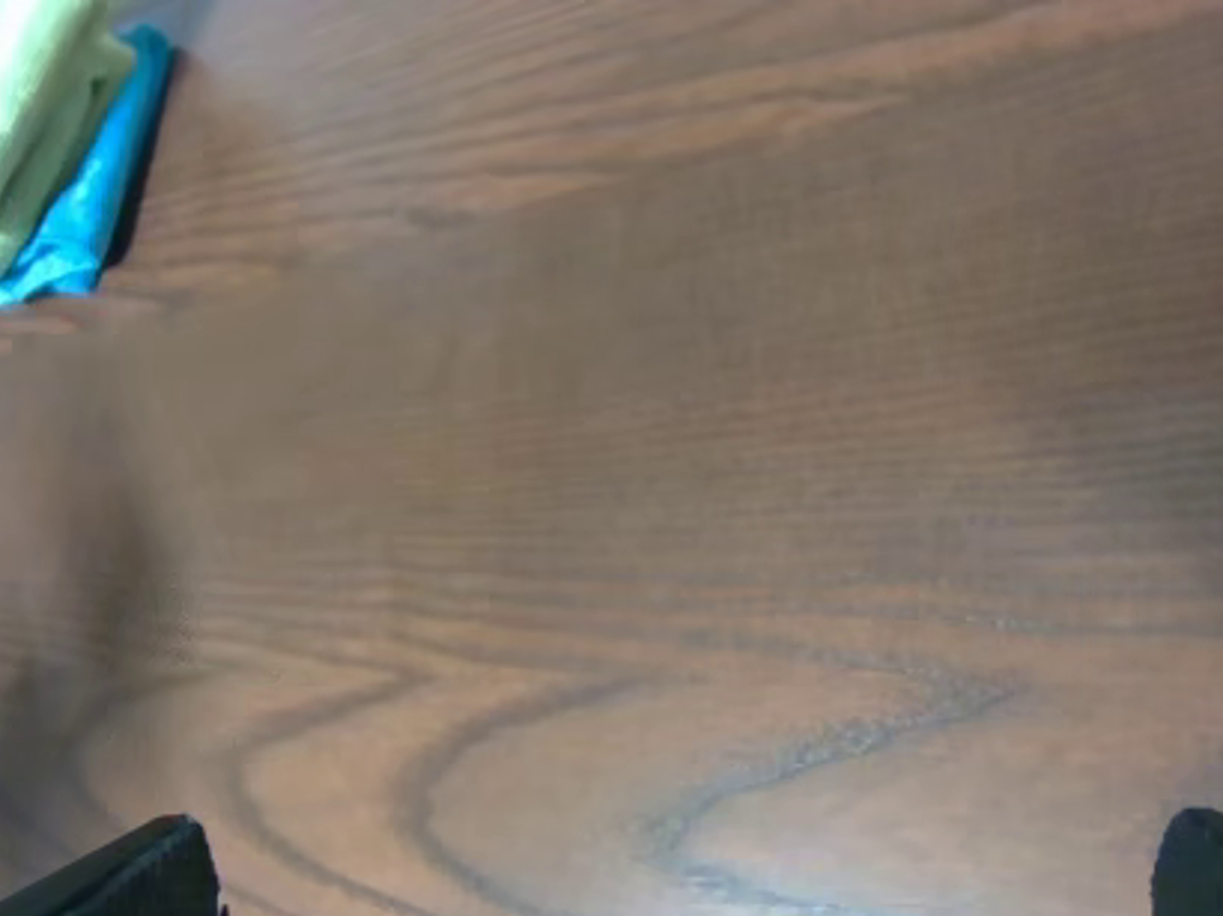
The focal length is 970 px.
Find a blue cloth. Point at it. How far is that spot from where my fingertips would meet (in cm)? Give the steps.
Where the fingertips would meet: pixel (669, 888), depth ≈ 9.5 cm
Blue cloth: pixel (61, 264), depth ≈ 49.8 cm
Forward = object depth − fingertip depth = 49.8 − 9.5 = 40.3 cm
Right of the fingertips ≈ -31.7 cm
Down from the fingertips ≈ -17.4 cm
Distance = √(forward² + right² + down²) = √(40.3² + (-31.7)² + (-17.4)²) = 54.1 cm
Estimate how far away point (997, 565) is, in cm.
24.8
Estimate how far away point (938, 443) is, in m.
0.26
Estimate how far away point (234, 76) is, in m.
0.50
